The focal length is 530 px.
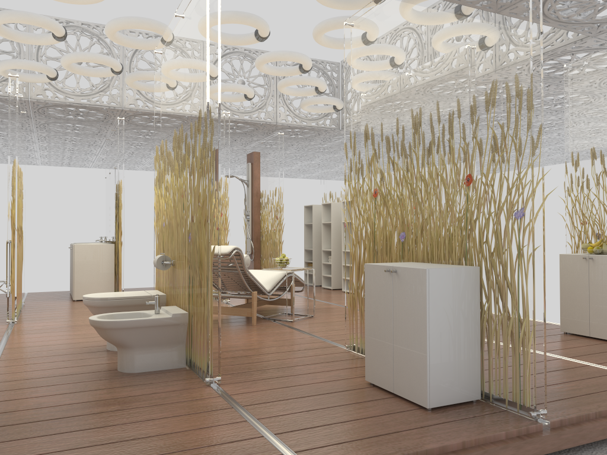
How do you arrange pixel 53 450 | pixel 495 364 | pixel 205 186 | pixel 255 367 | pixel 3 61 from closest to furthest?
pixel 53 450, pixel 495 364, pixel 205 186, pixel 255 367, pixel 3 61

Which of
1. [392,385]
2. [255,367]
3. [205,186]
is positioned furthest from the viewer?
[255,367]

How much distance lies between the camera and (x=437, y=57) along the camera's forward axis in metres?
3.17

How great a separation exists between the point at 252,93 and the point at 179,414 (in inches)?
233

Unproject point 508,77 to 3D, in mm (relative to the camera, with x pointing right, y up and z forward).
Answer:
(1044, 761, 2671)

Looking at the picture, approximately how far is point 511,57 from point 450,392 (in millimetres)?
1742

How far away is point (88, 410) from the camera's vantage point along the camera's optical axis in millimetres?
2704

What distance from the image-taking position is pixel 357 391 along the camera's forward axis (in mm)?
3020

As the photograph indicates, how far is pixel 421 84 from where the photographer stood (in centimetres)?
331

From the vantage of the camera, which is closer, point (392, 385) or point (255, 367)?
point (392, 385)

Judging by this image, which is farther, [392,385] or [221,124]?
[221,124]

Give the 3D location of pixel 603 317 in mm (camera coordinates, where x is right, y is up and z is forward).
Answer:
(2545, -761, 4456)

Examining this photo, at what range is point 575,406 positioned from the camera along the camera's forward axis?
2.76 meters

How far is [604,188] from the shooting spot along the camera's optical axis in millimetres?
4845

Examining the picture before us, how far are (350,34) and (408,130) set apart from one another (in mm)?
1143

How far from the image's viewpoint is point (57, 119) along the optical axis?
847 cm

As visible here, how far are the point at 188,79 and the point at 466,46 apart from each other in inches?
72.0

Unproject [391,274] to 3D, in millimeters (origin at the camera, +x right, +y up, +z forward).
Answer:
(496, -265, 2959)

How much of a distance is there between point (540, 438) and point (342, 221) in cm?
616

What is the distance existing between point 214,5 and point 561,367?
10.8ft

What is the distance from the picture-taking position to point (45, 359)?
12.6 feet

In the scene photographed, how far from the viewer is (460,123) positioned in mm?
2984

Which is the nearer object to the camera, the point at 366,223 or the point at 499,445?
the point at 499,445
